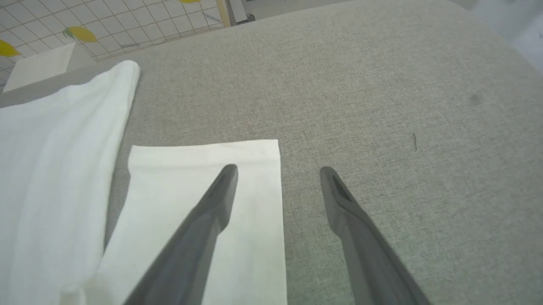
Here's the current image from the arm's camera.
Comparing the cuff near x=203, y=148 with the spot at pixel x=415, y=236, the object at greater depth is the cuff near x=203, y=148.
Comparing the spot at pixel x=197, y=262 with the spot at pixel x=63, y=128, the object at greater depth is the spot at pixel x=63, y=128.
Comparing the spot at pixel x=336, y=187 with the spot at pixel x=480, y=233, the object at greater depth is the spot at pixel x=480, y=233.
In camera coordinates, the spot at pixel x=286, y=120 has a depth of 0.17 meters.
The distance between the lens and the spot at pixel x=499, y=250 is 0.12 meters.
